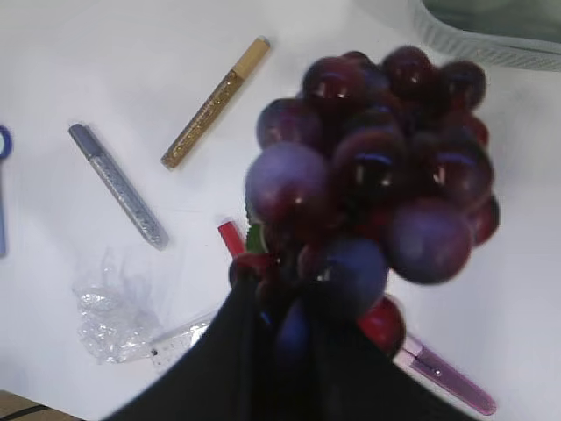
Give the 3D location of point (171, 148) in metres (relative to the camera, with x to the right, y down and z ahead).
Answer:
(-0.092, -0.037, 0.357)

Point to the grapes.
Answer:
[378,167]

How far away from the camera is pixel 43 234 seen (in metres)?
0.395

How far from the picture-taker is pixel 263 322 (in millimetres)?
94

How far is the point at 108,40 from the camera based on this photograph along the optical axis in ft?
1.225

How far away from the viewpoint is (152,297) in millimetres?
378

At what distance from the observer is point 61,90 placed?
38.4 centimetres

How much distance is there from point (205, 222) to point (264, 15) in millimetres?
176

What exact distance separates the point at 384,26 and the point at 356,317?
0.963 feet

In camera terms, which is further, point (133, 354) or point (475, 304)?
point (133, 354)

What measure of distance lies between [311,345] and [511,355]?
304 mm

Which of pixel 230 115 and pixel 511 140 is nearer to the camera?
pixel 511 140

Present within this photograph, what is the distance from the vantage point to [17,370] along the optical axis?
408 millimetres

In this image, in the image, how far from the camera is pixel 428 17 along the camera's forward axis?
9.45 inches

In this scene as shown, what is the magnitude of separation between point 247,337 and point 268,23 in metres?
0.311

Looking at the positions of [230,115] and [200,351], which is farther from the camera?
[230,115]

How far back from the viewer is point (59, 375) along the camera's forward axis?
0.400 m

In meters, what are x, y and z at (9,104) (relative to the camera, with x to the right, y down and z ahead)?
(-0.248, -0.081, 0.395)
